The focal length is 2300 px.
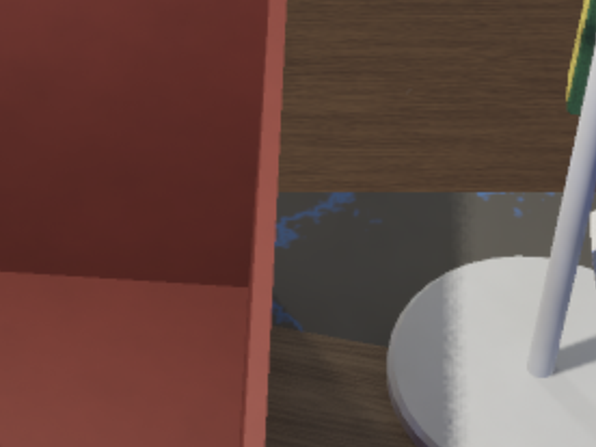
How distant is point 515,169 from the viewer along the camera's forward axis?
2.58 meters

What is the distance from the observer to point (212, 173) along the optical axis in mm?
1180

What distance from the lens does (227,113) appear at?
1.15m

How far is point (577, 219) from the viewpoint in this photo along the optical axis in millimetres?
1110

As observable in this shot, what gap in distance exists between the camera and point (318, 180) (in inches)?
100.43

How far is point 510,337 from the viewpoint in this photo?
1218 mm

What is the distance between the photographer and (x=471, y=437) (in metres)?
1.17

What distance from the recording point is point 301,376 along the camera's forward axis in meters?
1.21

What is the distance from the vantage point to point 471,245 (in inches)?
50.43
